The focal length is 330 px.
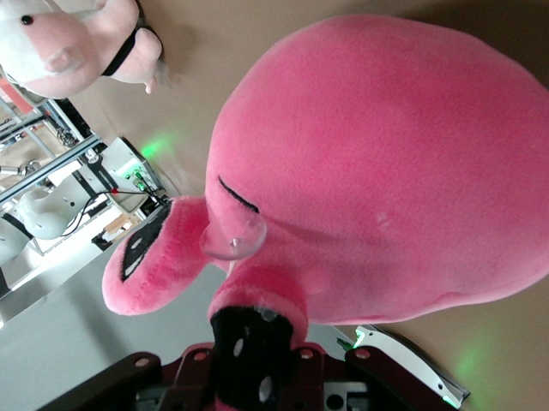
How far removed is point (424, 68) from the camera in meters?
0.108

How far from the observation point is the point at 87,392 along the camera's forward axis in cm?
9.6

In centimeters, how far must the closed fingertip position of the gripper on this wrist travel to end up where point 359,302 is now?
5.8

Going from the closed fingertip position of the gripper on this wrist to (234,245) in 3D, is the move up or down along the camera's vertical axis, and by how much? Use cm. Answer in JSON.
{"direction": "up", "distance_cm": 4.6}

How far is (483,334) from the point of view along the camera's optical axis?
0.352m

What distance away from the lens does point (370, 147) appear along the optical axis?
10.8 centimetres

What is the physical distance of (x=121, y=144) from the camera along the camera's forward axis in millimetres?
1110

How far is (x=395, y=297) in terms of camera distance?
13.1 centimetres

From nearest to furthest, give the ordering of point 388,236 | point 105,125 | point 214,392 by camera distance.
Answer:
point 214,392, point 388,236, point 105,125

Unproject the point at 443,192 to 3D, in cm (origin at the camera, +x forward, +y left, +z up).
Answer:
(10.6, -5.4, 0.5)

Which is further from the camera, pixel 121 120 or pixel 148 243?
pixel 121 120

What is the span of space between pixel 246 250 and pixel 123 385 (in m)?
0.057

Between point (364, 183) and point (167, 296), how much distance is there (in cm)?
8.2

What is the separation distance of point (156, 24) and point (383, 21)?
0.391 m

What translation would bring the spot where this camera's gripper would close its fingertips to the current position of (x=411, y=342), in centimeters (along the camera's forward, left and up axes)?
(33.9, -21.6, -14.7)

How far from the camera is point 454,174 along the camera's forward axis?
0.345 feet

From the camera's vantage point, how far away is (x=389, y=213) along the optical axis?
0.111 meters

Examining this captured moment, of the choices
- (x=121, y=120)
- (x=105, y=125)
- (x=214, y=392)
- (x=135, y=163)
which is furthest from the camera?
(x=105, y=125)

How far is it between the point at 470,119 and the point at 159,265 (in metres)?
0.115

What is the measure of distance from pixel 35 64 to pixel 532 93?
0.474 m

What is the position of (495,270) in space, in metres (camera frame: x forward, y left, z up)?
(0.118, -0.079, -0.023)

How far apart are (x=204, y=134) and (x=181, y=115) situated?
0.204ft

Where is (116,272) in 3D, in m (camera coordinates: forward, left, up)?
(0.126, 0.061, -0.025)

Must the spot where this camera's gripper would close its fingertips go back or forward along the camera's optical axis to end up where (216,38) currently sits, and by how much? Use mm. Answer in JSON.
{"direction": "forward", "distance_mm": 185}

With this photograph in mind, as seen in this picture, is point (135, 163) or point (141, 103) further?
point (135, 163)

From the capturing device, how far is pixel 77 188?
1035mm

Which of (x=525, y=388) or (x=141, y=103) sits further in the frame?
(x=141, y=103)
